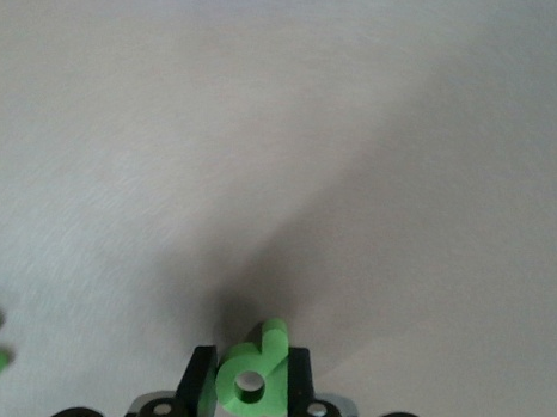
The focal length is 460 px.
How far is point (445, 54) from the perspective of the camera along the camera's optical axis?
14.2 centimetres

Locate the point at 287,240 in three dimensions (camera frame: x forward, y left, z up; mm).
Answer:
(154, -3, -11)

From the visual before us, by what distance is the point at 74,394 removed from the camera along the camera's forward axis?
164 millimetres

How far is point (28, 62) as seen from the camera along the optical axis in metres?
0.141

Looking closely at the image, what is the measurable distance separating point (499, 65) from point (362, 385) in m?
0.117

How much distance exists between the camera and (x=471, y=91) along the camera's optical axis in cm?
14.5

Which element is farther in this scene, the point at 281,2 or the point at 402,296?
the point at 402,296

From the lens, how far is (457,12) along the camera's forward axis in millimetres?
140

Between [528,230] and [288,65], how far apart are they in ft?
0.317

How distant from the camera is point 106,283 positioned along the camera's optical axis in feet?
0.512

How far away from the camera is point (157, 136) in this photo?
5.75 inches

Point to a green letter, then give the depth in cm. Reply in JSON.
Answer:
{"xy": [253, 369], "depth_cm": 15.1}

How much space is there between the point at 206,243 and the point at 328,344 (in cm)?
5.6

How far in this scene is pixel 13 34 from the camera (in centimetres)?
13.9

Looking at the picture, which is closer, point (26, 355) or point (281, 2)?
point (281, 2)

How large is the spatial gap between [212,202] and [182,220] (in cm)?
1.2

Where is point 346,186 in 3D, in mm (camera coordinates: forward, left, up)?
(150, -22, 7)

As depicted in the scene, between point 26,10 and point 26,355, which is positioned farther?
point 26,355
